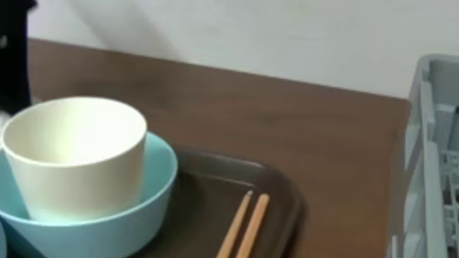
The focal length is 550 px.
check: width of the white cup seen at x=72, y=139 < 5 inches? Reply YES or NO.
YES
